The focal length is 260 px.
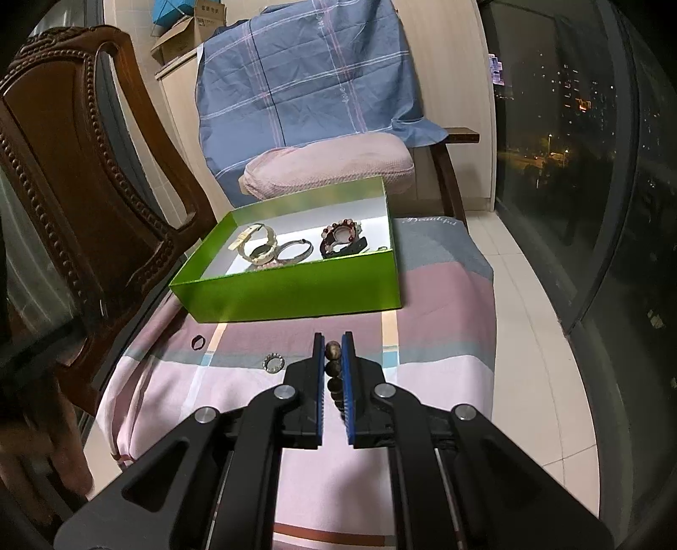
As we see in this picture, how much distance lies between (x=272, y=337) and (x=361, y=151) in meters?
0.423

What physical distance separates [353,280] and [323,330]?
0.066 meters

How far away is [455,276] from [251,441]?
0.268 meters

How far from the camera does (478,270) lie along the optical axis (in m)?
0.293

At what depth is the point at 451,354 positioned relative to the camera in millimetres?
201

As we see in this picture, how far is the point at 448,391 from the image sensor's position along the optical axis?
17.8 cm

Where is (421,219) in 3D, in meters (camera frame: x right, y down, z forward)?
(0.133, -0.085, 0.376)

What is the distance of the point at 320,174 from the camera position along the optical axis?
0.450 metres

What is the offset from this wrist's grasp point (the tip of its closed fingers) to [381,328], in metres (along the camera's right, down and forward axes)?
(0.045, 0.016, 0.121)

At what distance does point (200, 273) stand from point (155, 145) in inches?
9.71

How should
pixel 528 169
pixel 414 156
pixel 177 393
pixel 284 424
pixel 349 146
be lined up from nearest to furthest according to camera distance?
pixel 284 424
pixel 177 393
pixel 349 146
pixel 528 169
pixel 414 156

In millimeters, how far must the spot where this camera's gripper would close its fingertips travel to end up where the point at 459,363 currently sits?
127

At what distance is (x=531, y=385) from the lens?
1.610 feet

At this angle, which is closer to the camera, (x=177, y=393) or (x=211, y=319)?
(x=177, y=393)

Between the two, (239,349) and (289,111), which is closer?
(239,349)

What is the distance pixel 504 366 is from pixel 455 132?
77.6cm

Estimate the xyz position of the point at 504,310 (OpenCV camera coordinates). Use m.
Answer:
(0.541, 0.112, 0.695)

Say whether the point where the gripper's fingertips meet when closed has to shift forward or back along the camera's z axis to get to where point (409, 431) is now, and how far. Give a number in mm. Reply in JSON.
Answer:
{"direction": "back", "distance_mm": 73}

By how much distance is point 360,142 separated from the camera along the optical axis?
0.591m

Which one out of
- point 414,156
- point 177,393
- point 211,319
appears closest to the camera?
point 177,393

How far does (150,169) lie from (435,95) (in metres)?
1.366

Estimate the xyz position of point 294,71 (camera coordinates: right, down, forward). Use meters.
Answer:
(-0.160, -0.819, 0.804)

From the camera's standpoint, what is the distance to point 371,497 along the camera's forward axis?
0.428ft

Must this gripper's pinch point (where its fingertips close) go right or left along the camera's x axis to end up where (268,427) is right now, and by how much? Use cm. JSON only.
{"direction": "left", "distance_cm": 1.9}

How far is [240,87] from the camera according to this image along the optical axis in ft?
2.776

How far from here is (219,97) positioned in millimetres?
862

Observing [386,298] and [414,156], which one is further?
[414,156]
